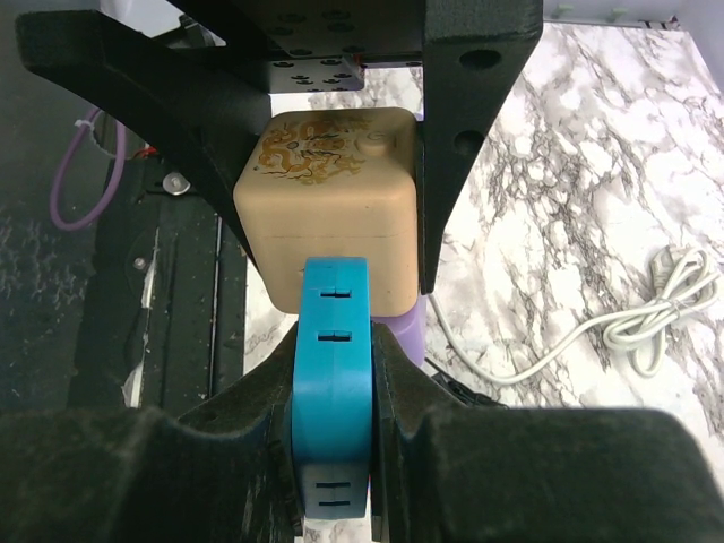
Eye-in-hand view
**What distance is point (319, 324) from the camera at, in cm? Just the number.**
10.0

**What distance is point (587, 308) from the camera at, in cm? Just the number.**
49.9

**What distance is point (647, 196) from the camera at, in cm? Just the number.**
57.7

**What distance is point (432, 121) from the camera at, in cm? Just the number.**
10.9

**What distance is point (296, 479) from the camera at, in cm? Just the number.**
9.0

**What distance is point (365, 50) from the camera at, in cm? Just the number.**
12.3

